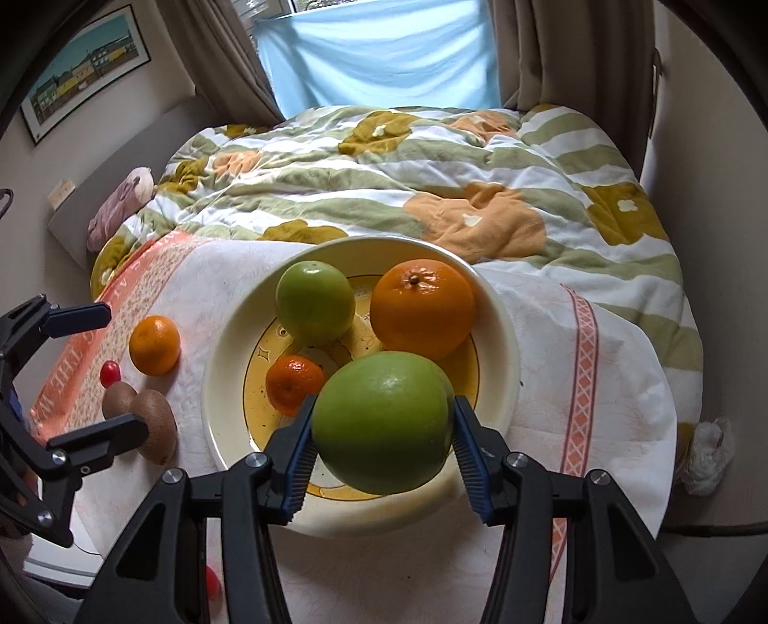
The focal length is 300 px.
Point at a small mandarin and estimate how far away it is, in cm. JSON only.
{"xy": [294, 384], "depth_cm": 15.4}
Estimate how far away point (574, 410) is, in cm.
14.8
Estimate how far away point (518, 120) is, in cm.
73.4
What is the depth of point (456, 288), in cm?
15.2
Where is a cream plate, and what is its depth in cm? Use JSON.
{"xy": [216, 384], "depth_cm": 17.4}
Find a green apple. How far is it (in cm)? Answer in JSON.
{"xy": [315, 303], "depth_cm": 16.8}
